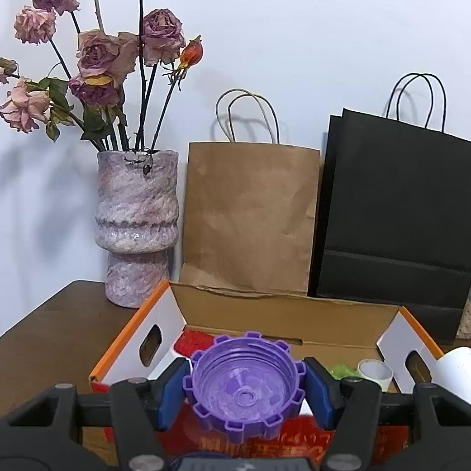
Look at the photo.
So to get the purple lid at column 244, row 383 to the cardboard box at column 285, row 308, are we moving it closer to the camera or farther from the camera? Farther.
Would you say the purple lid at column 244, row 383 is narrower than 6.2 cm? Yes.
